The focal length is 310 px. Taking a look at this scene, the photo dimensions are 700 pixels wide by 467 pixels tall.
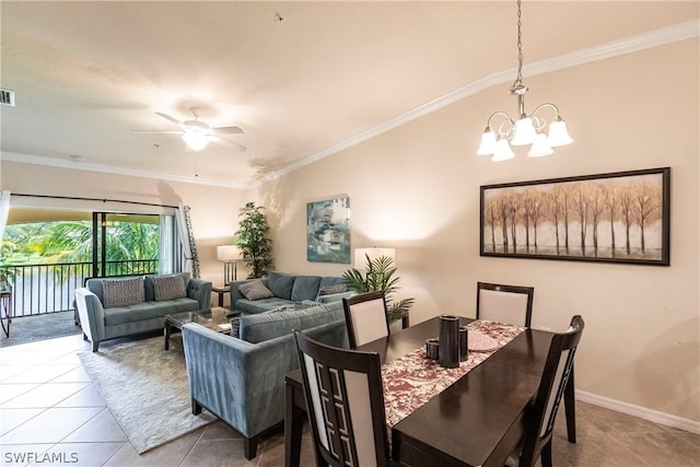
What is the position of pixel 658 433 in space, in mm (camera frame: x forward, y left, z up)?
(2373, -2354, -1525)

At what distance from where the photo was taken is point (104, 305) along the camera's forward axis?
13.9ft

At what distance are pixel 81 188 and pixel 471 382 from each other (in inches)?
238

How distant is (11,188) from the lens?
14.2 feet

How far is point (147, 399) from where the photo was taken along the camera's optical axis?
2770 millimetres

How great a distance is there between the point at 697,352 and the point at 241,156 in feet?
18.9

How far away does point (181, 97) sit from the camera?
3193 mm

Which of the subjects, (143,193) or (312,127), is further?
(143,193)

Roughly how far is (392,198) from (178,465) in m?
3.43

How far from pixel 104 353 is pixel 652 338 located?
5.71m

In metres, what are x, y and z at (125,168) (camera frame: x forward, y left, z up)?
(5.27, 3.80, 1.09)

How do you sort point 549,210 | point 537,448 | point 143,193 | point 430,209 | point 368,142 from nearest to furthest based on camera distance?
point 537,448 < point 549,210 < point 430,209 < point 368,142 < point 143,193

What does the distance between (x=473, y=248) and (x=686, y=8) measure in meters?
2.44

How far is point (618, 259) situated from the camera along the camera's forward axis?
8.76 ft

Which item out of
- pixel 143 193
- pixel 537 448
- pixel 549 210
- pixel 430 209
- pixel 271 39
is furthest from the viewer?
pixel 143 193

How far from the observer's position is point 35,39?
7.52ft

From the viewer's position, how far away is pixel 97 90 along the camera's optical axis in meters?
2.99

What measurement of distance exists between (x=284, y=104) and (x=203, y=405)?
303 cm

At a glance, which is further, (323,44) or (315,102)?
(315,102)

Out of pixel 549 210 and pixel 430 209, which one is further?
pixel 430 209

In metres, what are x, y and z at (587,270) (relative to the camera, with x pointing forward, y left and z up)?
(2.84, -2.17, -0.34)

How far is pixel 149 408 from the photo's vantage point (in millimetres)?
2625

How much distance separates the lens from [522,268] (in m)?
3.19
